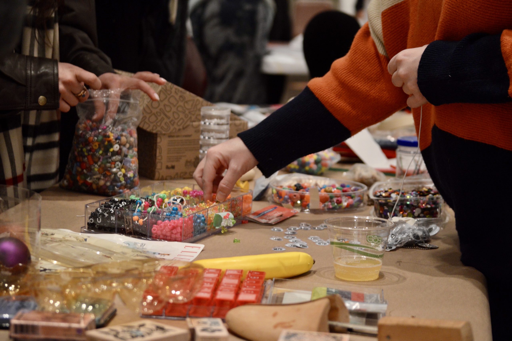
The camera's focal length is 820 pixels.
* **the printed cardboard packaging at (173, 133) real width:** 0.20 m
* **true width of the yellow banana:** 0.03 m
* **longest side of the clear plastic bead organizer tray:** 0.26 m
